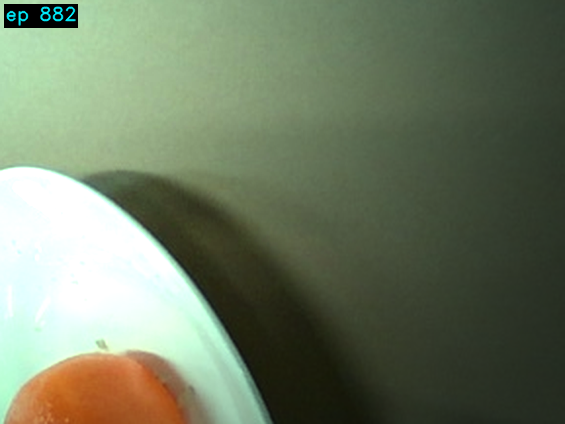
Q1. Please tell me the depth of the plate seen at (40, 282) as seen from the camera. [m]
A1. Roughly 0.323 metres.

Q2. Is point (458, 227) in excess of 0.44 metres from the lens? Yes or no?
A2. No.

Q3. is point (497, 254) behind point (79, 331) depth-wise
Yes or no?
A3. No.

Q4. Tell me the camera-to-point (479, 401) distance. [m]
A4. Roughly 0.213 metres.

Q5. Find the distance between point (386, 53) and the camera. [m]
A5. Roughly 0.205 metres.

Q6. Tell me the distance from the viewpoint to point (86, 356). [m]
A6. Roughly 0.286 metres.

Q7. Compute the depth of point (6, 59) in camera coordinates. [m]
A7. Roughly 0.324 metres.

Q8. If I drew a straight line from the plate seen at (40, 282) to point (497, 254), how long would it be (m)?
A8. Roughly 0.203 metres.

